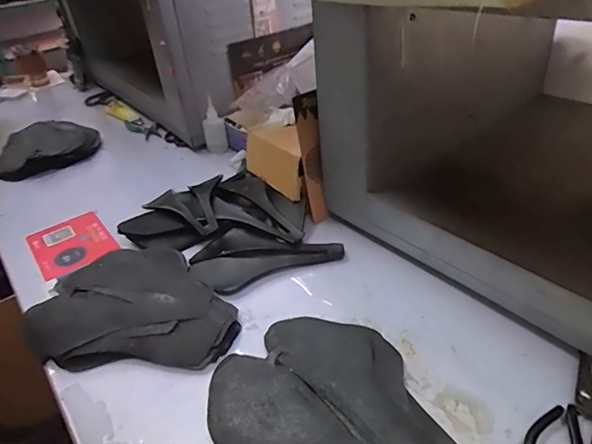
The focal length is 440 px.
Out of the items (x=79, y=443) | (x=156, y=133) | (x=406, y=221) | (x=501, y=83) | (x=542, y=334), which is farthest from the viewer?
(x=156, y=133)

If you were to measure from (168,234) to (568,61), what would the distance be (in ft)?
2.646

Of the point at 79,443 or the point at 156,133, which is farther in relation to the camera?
the point at 156,133

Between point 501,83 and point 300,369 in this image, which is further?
point 501,83

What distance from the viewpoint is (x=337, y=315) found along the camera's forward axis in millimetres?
570

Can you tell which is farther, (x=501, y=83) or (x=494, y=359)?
(x=501, y=83)

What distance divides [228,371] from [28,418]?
2.873 feet

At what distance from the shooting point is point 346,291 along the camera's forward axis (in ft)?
1.988

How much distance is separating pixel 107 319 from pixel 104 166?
23.11 inches

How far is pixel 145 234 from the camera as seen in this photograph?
28.70 inches

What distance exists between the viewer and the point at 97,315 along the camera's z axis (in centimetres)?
57.3

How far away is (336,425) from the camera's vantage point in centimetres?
44.3

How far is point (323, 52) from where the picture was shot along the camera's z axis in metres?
0.596

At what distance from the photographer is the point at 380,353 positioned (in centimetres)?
51.1

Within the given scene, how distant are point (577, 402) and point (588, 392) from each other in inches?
0.68

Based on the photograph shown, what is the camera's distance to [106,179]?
106.8 cm

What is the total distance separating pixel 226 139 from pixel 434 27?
55.4cm

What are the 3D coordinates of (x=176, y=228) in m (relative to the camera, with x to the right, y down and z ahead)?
(-0.201, 0.012, 0.739)

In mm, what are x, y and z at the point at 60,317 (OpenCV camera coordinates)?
(-317, 128, 595)

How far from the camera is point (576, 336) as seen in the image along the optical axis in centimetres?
47.5

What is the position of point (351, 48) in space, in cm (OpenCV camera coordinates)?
(7.1, -22.1, 56.1)

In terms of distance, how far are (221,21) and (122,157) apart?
1.326 feet

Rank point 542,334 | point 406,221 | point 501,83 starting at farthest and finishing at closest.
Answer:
point 501,83, point 406,221, point 542,334
